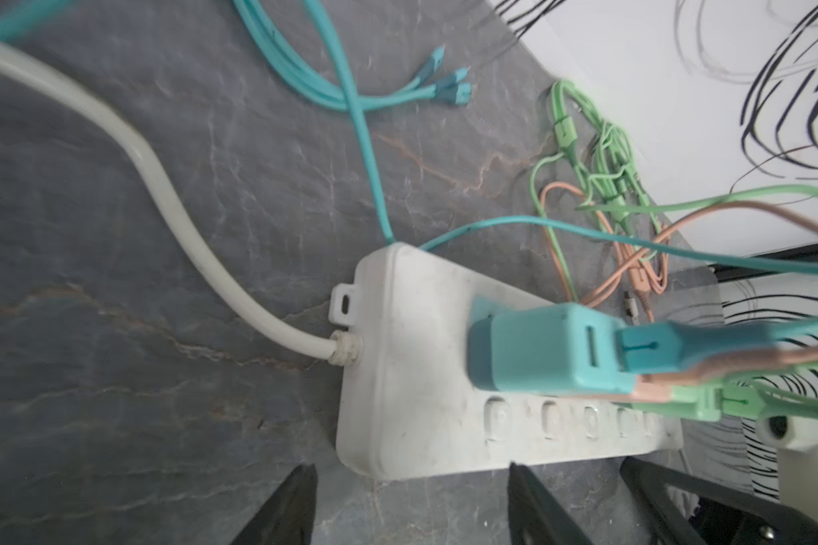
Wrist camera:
- end effector lateral offset to the teal plug @ (544, 346) (centimetres; use signs: + is left): -4.2
- wrist cam up-down from the gripper axis to the teal plug @ (544, 346) (centimetres; use signs: + is up): 2.3
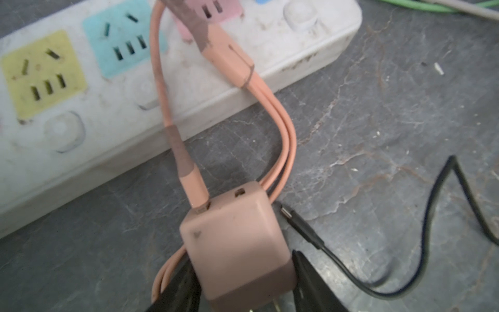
- end effector lateral offset to the pink plug @ (238, 243) (centimetres; use signs: + is left): 0.4
- wrist cam up-down from the gripper axis to the white power strip @ (311, 45) (centimetres; use signs: + is up): 9.5
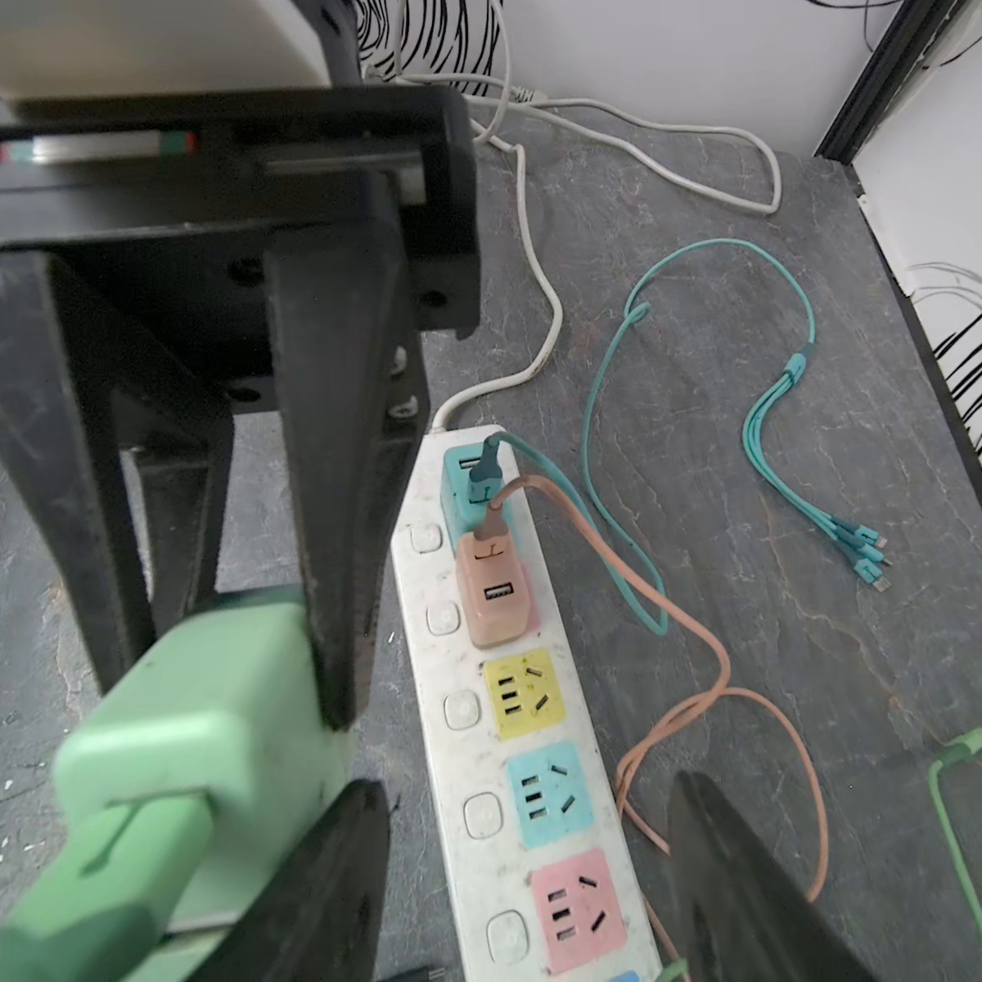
- end effector lateral offset to the pink plug @ (497, 596) (centimetres; positive means left): 1.4
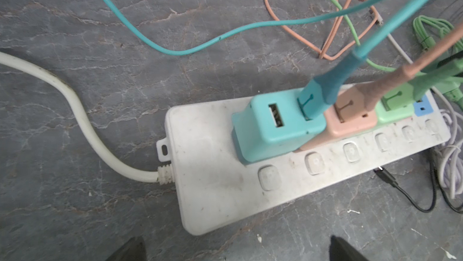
- end effector lateral offset to the power strip @ (210, 191) (centimetres; positive means left): 1.7
